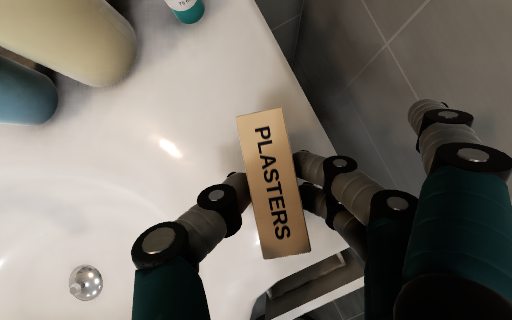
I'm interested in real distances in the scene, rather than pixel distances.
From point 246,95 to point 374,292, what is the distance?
0.650 ft

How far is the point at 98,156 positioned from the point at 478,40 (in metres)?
0.372

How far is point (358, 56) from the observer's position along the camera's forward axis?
0.396m

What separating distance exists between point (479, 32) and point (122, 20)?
1.043 ft

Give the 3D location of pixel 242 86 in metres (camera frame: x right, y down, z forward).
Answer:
(-0.013, -0.072, 0.232)

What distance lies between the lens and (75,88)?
9.72 inches

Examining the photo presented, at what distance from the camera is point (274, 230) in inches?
4.67

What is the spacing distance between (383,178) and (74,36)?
1.928ft

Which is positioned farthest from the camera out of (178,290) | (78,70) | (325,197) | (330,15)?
(330,15)

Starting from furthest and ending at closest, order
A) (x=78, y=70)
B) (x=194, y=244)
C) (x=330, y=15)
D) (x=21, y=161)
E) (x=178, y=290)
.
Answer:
(x=330, y=15), (x=21, y=161), (x=78, y=70), (x=194, y=244), (x=178, y=290)

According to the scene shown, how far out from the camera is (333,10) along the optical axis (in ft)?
1.308

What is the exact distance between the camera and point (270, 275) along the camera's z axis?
0.228 metres

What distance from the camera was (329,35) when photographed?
1.493 ft

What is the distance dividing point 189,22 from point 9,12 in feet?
0.437

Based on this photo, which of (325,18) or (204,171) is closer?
(204,171)

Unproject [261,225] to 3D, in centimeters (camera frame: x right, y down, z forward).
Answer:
(0.3, 3.3, 11.9)

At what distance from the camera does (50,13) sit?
0.155m

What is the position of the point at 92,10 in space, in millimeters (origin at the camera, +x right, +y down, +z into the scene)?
(-126, -115, 182)

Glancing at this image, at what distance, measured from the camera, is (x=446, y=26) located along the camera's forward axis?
0.743 feet

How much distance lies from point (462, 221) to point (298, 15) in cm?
58.6

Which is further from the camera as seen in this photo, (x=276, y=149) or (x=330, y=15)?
(x=330, y=15)

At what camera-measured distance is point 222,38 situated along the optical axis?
9.24 inches

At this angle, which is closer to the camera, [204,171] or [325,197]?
[325,197]
